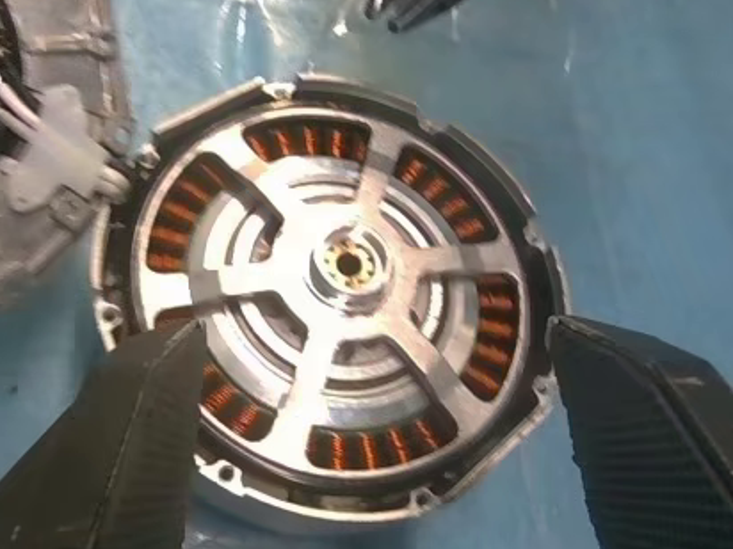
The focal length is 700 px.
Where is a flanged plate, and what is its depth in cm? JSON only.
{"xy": [363, 265], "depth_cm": 14.0}
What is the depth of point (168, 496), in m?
0.083
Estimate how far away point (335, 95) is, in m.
0.153
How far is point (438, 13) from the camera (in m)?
0.142
